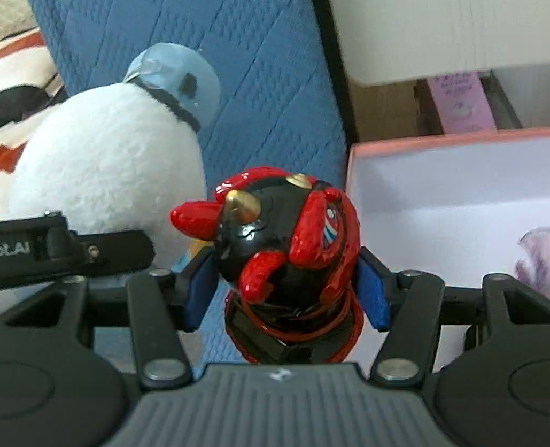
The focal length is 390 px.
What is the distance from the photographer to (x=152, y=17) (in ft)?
1.181

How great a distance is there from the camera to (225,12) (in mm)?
338

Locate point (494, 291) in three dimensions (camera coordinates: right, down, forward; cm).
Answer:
(5.1, 1.8, 8.2)

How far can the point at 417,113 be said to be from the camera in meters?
0.779

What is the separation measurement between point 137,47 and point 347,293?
1.259ft

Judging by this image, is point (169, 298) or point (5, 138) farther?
point (5, 138)

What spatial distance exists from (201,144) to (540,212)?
43.4 centimetres

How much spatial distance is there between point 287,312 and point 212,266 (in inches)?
1.11

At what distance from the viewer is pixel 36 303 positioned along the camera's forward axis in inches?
3.08

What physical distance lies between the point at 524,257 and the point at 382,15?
1.029 ft

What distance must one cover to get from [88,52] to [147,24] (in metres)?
0.100

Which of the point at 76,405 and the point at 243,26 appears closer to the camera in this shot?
the point at 76,405

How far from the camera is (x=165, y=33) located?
37.0cm

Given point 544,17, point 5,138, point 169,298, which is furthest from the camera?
point 5,138

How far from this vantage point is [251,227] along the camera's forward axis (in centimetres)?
11.9

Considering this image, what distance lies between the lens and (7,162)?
0.549 m

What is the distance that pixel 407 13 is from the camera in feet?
1.119

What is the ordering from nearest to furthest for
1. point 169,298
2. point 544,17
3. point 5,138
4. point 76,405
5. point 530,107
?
point 76,405 → point 169,298 → point 544,17 → point 5,138 → point 530,107

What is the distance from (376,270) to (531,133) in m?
0.382

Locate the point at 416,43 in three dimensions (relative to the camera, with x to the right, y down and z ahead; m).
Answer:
(0.149, -0.184, 0.363)

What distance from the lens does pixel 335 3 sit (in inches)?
13.72

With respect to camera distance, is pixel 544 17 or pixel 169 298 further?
pixel 544 17

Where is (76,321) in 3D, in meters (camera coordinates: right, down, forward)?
(-0.041, 0.021, 0.073)
